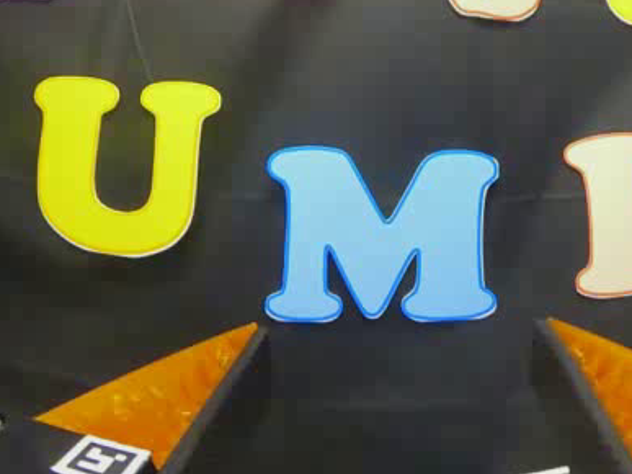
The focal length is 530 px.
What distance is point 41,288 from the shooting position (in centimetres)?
79.5

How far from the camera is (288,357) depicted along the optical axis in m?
0.765

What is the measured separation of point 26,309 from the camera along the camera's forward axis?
801 mm

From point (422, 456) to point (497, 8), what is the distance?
78.9cm

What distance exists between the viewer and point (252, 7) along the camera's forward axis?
72.3 centimetres

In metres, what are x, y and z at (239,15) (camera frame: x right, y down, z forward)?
(-0.124, -0.366, 0.725)

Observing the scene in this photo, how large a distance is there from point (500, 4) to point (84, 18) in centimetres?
66.5

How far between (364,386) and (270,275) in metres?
0.230

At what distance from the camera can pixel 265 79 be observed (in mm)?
736

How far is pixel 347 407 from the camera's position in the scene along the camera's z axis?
766 mm

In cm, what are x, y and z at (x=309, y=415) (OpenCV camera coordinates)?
(-2.0, 31.1, 77.0)

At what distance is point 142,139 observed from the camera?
0.761 m

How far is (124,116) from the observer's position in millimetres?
759

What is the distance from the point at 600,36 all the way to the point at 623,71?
73 mm

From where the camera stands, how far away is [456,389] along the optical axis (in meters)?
0.753

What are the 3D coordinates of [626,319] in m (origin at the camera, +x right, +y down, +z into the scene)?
(0.464, 0.172, 0.728)

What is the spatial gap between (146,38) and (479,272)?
0.633 metres

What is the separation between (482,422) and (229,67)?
70.9 centimetres
